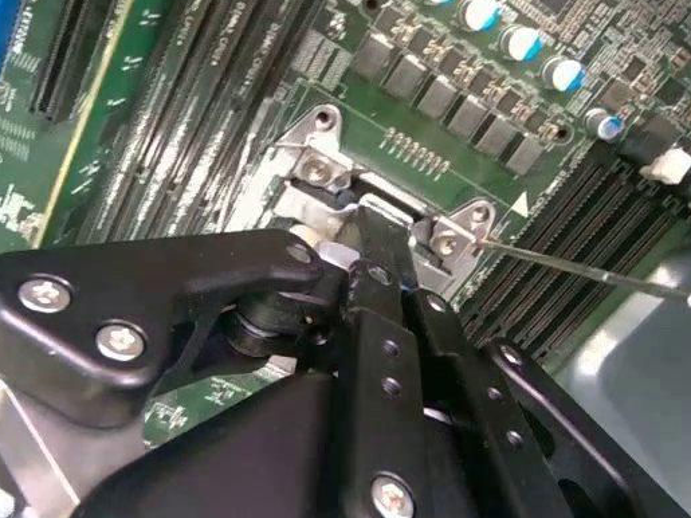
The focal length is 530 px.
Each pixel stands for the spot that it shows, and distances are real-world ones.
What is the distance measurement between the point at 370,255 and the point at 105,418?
0.086 m

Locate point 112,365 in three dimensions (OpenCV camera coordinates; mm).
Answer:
(-29, 13, 66)

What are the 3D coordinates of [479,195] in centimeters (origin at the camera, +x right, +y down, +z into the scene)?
(4.1, -2.0, 16.5)

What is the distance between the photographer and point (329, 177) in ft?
0.515

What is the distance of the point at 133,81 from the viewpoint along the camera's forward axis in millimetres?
139

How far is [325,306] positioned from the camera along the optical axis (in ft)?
0.381

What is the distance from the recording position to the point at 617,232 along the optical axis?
0.560ft

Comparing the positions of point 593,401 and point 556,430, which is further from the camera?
point 593,401

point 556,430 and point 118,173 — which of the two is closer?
point 556,430

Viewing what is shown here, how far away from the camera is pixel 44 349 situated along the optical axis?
64 mm

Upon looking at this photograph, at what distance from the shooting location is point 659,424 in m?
0.154

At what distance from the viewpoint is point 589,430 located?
0.109m

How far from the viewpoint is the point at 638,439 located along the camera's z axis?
15.8cm

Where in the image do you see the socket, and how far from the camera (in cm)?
(314,163), 15.5 cm

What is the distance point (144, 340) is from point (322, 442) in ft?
0.095

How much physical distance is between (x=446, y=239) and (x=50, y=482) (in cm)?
12.9

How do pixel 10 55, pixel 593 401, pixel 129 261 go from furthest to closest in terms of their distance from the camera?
pixel 593 401 > pixel 10 55 > pixel 129 261

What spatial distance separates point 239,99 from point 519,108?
0.080 metres
